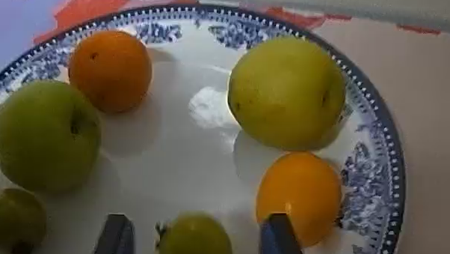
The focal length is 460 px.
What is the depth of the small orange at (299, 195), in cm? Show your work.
Real span ≈ 3.2 cm
Edge pixels: (262, 175), (338, 217)
Span in the image = sqrt((338 - 262)^2 + (217 - 175)^2) = 87 px
Depth = focal length * real span / span in the image = 460 * 3.2 / 87 = 16.9 cm
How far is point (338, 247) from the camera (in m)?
0.16
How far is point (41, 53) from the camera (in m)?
0.25
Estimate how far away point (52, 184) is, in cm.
18.1
